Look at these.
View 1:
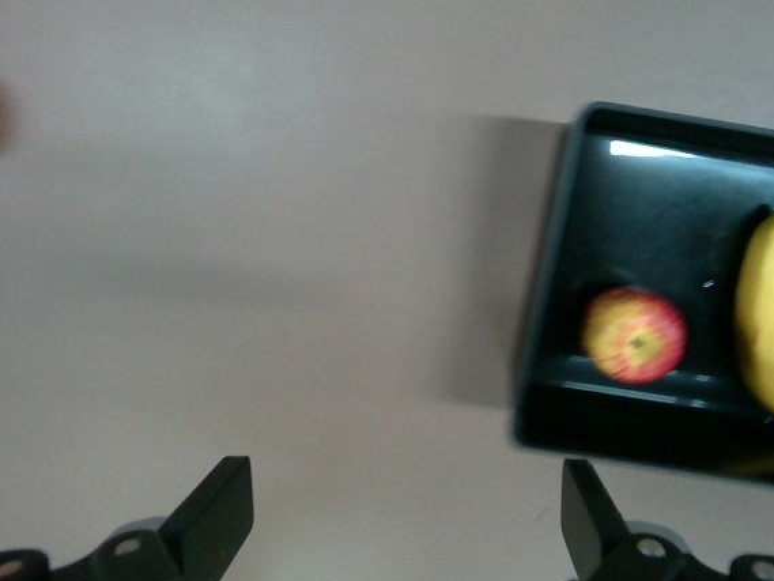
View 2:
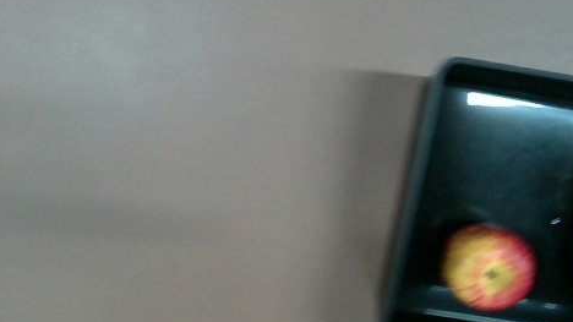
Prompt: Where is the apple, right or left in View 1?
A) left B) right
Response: B

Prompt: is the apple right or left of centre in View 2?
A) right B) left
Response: A

